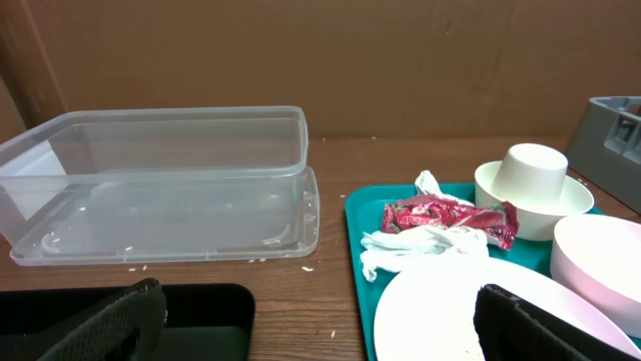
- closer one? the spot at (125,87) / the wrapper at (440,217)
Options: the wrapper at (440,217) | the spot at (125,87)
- the wrapper at (440,217)
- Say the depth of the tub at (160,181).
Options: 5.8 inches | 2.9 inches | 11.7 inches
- 11.7 inches
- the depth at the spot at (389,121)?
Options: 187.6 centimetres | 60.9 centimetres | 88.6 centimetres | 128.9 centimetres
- 60.9 centimetres
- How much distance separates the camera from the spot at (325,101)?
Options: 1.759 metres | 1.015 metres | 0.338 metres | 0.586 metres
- 0.586 metres
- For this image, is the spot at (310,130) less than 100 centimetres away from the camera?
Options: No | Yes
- Yes
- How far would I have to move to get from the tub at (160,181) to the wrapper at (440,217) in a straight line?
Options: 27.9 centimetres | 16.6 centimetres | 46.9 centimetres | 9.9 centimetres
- 27.9 centimetres
